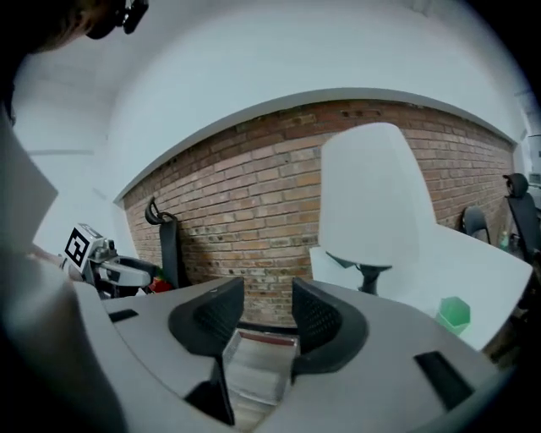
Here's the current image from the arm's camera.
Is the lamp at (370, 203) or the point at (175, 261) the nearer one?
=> The lamp at (370, 203), by the look of it.
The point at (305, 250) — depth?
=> Roughly 26 inches.
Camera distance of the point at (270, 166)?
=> Depth: 24 inches.
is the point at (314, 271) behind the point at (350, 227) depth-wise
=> Yes
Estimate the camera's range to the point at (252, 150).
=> Its depth is about 24 inches.
